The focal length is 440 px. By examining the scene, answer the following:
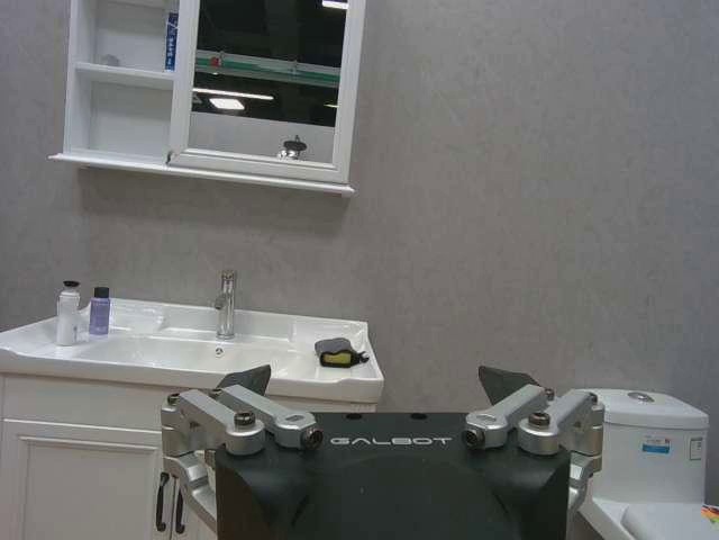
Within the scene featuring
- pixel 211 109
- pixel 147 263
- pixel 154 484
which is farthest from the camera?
pixel 147 263

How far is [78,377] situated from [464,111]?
116.4cm

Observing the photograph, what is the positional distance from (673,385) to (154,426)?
146.8 centimetres

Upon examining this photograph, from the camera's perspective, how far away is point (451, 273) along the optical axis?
1.307 m

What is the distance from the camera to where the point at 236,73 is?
3.822 ft

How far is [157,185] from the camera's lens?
1248 mm

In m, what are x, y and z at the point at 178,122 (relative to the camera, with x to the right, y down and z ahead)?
(-0.459, -0.393, 1.137)

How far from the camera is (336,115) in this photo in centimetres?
116.5

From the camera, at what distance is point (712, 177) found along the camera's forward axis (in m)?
1.306

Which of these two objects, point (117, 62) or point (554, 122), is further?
point (554, 122)

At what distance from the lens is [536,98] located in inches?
50.12

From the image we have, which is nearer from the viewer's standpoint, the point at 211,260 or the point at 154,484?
the point at 154,484

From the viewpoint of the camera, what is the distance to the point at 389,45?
4.075ft

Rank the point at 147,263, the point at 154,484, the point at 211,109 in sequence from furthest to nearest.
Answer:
the point at 147,263 → the point at 211,109 → the point at 154,484

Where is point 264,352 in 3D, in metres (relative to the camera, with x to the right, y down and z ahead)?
(-0.238, 0.211, 1.167)

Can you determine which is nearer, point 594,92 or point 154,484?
point 154,484

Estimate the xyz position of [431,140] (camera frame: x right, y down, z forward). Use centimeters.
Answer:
(22.5, -38.6, 127.3)

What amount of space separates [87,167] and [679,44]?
174.2cm

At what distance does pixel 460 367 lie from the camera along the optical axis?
4.362ft

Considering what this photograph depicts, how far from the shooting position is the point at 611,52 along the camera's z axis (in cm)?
126.6

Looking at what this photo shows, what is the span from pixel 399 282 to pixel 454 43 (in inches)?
27.80

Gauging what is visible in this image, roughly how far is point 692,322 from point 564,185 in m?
0.591

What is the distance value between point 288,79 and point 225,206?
39.1cm
